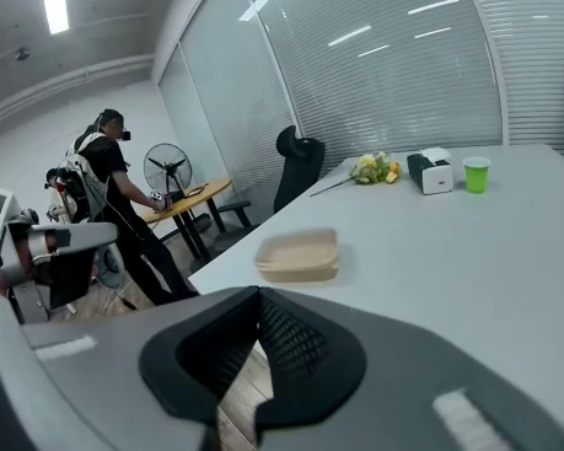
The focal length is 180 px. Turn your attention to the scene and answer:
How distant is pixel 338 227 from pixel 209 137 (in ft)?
6.082

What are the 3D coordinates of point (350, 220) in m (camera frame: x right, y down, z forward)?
(0.175, -0.010, 0.466)

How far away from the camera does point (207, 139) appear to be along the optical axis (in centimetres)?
180.5

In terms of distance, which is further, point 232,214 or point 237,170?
point 232,214

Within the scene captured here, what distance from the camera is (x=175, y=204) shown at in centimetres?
134.9

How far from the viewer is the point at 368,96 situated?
2.433 feet

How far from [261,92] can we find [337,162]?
2.363 ft

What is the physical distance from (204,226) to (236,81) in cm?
203.4

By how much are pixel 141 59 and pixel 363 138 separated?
2.902 m

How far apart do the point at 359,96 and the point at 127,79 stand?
3.112 meters

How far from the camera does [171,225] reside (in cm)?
268.7

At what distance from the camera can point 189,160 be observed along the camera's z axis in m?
2.362

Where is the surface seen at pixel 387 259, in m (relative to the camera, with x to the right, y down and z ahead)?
(0.191, 0.066, 0.321)

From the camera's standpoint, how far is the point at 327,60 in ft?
2.402

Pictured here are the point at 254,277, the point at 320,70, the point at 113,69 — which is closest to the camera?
the point at 254,277

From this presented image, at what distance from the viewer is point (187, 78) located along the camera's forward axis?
56.77 inches

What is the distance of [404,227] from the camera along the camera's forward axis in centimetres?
37.1

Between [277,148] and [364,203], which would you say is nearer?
[364,203]

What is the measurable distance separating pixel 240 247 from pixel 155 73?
300.6 centimetres

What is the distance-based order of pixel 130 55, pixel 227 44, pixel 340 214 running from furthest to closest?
pixel 130 55 → pixel 227 44 → pixel 340 214

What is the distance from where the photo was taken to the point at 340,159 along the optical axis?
103.5 centimetres

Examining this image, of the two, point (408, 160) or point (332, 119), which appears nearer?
point (408, 160)

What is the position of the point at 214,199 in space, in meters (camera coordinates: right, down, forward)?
(-0.908, -0.337, 2.369)
